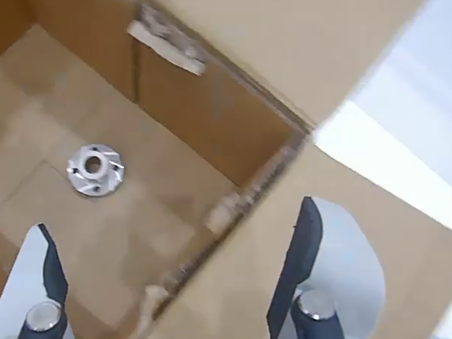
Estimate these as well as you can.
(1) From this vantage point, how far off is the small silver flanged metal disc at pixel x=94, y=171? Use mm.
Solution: 373 mm.
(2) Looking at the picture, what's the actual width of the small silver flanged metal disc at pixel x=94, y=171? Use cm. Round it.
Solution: 6 cm.
